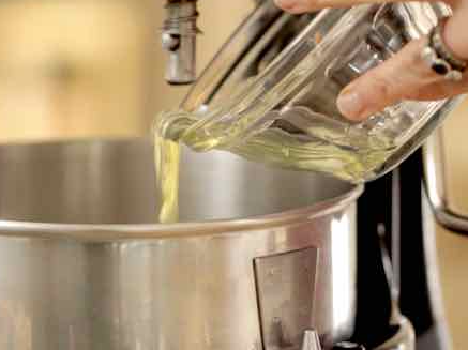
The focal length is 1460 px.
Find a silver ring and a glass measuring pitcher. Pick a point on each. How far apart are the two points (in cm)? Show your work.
Silver ring: pixel (442, 55), depth ≈ 54.6 cm
Glass measuring pitcher: pixel (305, 89), depth ≈ 62.4 cm
Gap across the image ≈ 4.7 cm
Depth gap = 62.4 − 54.6 = 7.8 cm
Straight-line distance = √(gap across the image² + depth gap²) = √(4.7² + 7.8²) = 9.1 cm
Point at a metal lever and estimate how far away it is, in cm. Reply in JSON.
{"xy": [448, 212], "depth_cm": 73.5}
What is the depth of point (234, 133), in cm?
63.8
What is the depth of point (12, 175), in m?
0.786
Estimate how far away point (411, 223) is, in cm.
78.4
